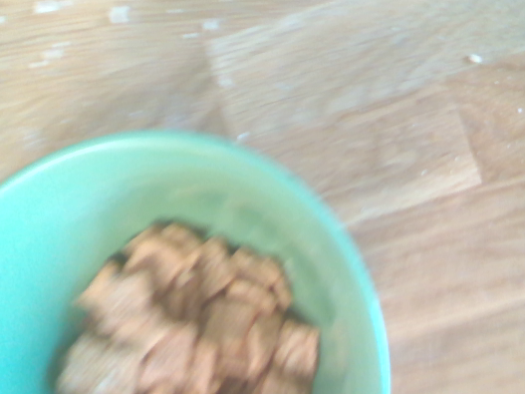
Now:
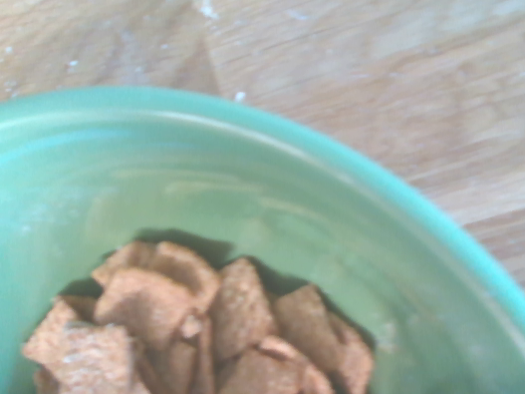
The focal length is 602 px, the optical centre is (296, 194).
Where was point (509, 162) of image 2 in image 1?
[407, 177]
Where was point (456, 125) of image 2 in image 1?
[376, 154]
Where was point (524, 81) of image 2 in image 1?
[415, 129]
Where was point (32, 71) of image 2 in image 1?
[107, 117]
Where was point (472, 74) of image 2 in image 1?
[385, 124]
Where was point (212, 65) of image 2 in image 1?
[225, 115]
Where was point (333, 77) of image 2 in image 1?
[301, 124]
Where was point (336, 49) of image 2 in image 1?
[303, 107]
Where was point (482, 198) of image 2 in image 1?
[391, 199]
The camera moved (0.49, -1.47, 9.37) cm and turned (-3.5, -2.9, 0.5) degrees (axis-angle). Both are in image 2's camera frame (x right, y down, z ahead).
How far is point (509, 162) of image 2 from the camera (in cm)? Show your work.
Match in image 1: (407, 177)
Lens distortion: small
With the camera's turn undone = (407, 177) rotated by (3.5, 2.9, -0.5) degrees = (439, 139)
Disparity in x = 439 − 509 = -70 px
Pixels from centre = 439 − 296 = 143 px
Depth = (focal length × move right − pixels from centre × move ahead) / disparity = (602 × 0.49 − 143 × 9.37) / (-70) = (294.98 − 1339.91) / (-70) = -1044.93 / (-70) = 14.9 cm
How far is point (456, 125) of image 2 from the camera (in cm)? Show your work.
Match in image 1: (376, 154)
Lens distortion: small
With the camera's turn undone = (376, 154) rotated by (3.5, 2.9, -0.5) degrees = (407, 116)
Disparity in x = 407 − 456 = -49 px
Pixels from centre = 407 − 296 = 111 px
Depth = (focal length × move right − pixels from centre × move ahead) / disparity = (602 × 0.49 − 111 × 9.37) / (-49) = (294.98 − 1040.07) / (-49) = -745.09 / (-49) = 15.2 cm
